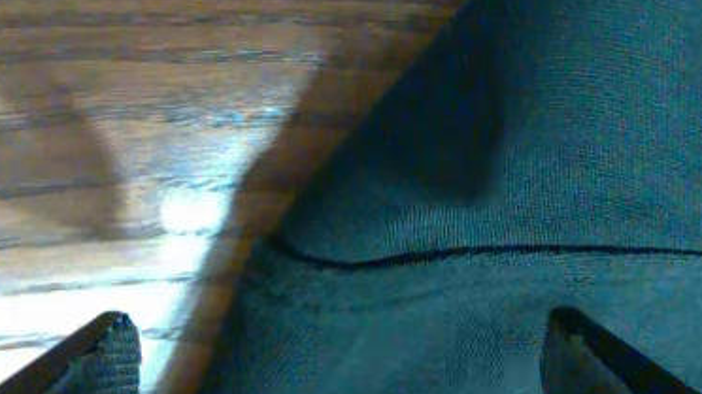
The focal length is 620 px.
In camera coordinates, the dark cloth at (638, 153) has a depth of 0.110 meters.
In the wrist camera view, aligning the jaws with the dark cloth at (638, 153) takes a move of 0.057 meters to the right and 0.019 meters up.
